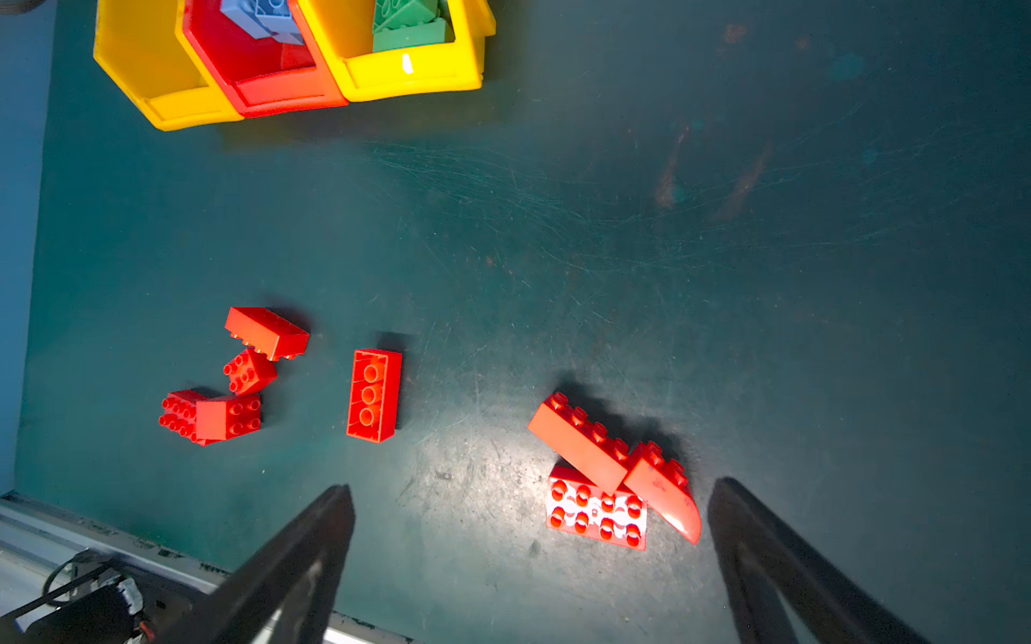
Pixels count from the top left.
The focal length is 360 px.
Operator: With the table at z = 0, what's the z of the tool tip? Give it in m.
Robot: 0.171 meters
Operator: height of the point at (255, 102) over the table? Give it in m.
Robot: 0.032 meters
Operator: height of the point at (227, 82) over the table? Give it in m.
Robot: 0.048 meters
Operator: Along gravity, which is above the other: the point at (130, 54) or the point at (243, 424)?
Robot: the point at (130, 54)
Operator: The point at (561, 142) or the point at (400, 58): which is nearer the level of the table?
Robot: the point at (561, 142)
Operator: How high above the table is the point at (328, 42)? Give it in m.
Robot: 0.056 meters
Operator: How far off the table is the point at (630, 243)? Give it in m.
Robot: 0.000 meters
